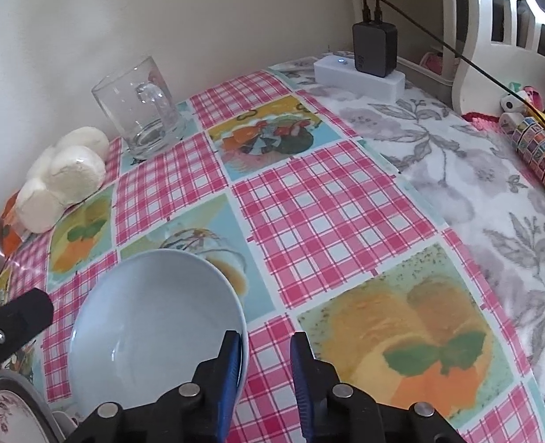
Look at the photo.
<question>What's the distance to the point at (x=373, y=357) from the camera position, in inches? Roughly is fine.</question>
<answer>Around 5 inches.</answer>
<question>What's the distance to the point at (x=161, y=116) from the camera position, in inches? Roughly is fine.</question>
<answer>Around 11 inches.</answer>
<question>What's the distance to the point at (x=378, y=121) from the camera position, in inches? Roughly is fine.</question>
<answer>Around 11 inches.</answer>
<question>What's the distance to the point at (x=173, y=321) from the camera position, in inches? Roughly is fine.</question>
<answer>Around 6 inches.</answer>
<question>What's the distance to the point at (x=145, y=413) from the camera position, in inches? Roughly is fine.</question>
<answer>Around 2 inches.</answer>
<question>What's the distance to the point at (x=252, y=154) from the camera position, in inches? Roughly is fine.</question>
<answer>Around 10 inches.</answer>
